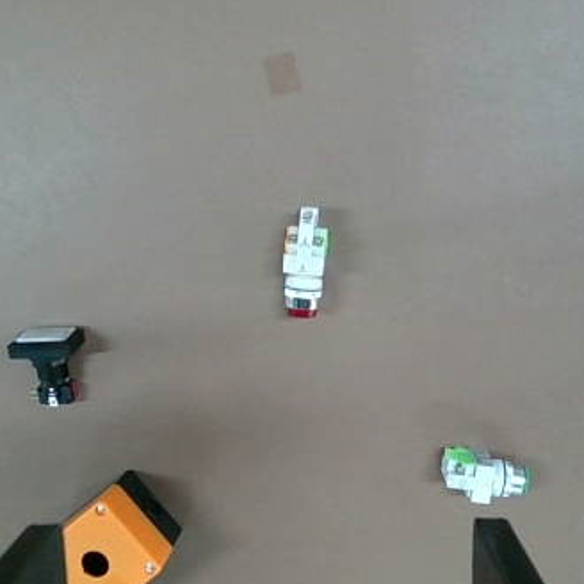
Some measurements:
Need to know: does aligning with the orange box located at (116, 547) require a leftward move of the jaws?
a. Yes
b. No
a.

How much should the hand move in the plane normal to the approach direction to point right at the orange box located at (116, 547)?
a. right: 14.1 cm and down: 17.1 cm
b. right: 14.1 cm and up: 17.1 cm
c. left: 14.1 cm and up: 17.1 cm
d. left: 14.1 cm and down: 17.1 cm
d.

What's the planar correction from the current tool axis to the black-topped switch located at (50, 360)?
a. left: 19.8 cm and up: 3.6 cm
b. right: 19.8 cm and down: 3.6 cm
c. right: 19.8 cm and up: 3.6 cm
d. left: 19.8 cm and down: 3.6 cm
d.

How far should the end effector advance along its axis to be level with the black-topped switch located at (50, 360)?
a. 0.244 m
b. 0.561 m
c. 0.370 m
c.

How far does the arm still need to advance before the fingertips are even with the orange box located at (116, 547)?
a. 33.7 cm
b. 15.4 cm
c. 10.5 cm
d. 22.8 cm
a.

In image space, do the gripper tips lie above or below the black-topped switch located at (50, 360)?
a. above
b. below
b.

